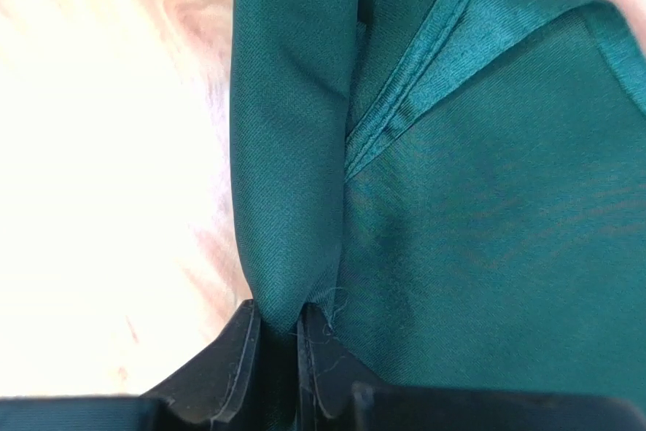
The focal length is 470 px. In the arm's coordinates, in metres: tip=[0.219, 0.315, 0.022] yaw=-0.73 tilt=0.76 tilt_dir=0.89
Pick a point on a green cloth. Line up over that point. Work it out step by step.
Green cloth: pixel (488, 199)
Going straight down, the gripper lands at: (276, 308)
Offset right in the picture ≈ 0.068 m
Offset up in the picture ≈ 0.035 m
Picture right, in the arm's axes = (cos(yaw), sin(yaw)) = (cos(-0.73), sin(-0.73)) = (0.745, -0.667)
Picture up, in the arm's axes = (-sin(yaw), cos(yaw)) = (0.667, 0.745)
Move = offset right · picture right + offset up · picture up = 0.068 · (0.745, -0.667) + 0.035 · (0.667, 0.745) = (0.074, -0.019) m
Goal = tip + move = (0.219, 0.315) + (0.074, -0.019) = (0.293, 0.296) m
Length of the move = √(0.074² + (-0.019)²) = 0.076 m
Lined up to begin with (within 0.02 m)? 0.076 ≥ 0.02, so no
